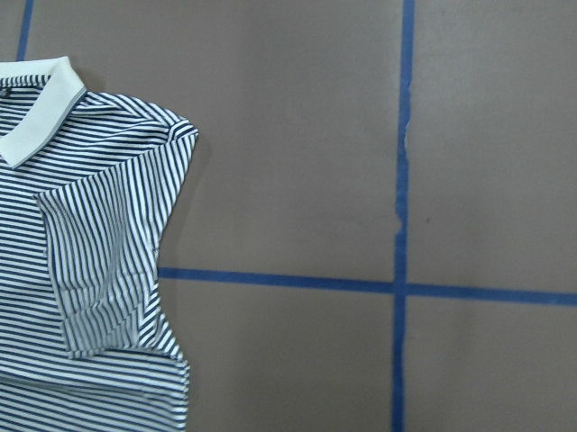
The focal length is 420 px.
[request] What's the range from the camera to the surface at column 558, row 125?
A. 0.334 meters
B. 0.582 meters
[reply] A
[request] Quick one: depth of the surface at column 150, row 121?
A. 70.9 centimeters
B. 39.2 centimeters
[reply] B
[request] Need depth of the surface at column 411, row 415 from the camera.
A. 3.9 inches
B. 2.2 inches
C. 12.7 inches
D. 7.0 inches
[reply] C
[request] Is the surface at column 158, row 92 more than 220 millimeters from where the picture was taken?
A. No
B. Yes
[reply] B
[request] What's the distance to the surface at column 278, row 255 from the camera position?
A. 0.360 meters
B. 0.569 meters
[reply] A
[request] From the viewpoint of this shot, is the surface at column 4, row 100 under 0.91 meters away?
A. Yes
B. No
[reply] A
